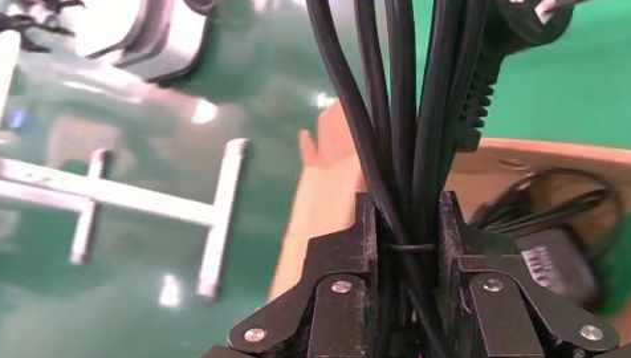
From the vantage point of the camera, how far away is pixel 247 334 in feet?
0.35

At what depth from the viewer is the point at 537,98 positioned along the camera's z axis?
1.152 ft

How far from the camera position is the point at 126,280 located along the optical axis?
2.17 metres

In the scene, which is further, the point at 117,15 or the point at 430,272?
the point at 117,15

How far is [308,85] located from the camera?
5.691 ft

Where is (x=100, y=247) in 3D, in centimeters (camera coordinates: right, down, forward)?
(-84.3, 27.4, 235.7)

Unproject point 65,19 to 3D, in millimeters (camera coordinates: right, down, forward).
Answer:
(-827, -531, 2041)

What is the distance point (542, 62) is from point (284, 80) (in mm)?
1500

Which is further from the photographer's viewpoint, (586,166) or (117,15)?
(117,15)

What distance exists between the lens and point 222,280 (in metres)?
1.79

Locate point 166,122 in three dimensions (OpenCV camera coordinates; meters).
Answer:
(-0.550, -0.207, 2.235)

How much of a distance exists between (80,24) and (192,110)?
479mm

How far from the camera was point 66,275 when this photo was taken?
2487 millimetres

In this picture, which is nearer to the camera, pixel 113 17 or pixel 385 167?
pixel 385 167

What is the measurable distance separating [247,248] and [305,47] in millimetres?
636

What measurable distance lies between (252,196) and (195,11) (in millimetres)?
766

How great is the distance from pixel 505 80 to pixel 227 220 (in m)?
1.52

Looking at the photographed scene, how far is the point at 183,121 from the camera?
215.3 cm

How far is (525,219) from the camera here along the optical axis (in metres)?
0.31

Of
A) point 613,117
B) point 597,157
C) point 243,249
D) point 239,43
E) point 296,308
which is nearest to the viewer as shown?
point 296,308

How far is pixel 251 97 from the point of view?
1915 mm

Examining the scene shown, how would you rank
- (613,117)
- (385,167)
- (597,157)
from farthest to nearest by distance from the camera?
(613,117), (597,157), (385,167)

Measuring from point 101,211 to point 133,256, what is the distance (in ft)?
1.14
